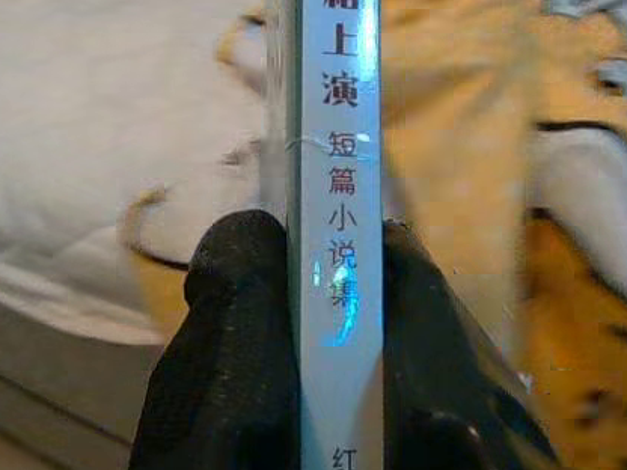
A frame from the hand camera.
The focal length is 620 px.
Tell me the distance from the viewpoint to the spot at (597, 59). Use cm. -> 44.0
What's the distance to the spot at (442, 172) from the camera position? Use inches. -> 12.7
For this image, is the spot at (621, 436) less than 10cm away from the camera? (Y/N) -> N
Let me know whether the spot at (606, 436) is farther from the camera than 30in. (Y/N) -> N
